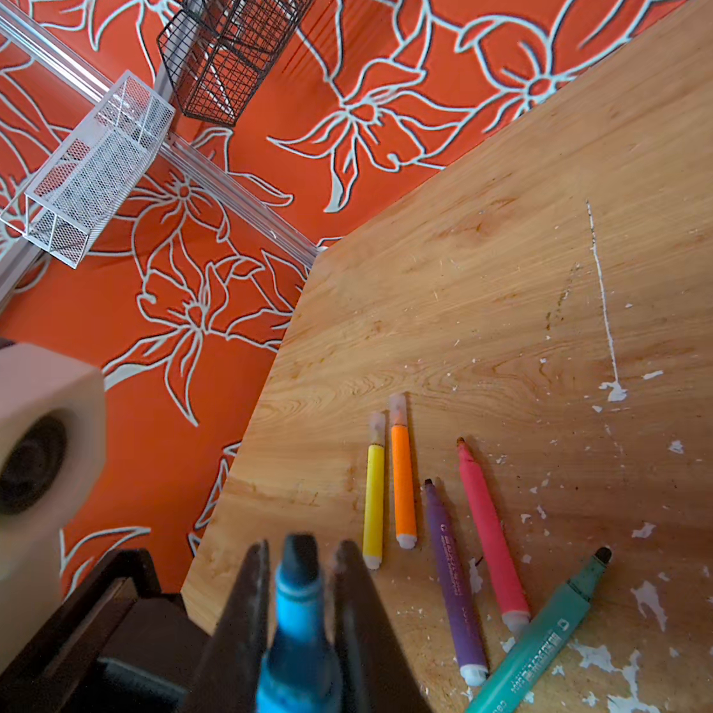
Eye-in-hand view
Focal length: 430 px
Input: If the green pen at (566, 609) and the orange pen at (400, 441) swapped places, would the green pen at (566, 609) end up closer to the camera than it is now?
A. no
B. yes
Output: A
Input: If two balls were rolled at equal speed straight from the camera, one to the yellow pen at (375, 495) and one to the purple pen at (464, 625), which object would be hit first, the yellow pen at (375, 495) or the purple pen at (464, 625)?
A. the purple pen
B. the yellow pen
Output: A
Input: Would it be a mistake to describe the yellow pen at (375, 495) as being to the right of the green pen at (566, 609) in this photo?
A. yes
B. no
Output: A
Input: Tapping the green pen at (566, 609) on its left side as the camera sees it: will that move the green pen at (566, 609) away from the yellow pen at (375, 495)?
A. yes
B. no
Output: A
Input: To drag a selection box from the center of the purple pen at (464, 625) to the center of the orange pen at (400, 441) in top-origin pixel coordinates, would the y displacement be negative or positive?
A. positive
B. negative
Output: B
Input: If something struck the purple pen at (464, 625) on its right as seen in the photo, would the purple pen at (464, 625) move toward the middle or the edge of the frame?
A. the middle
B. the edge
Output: A
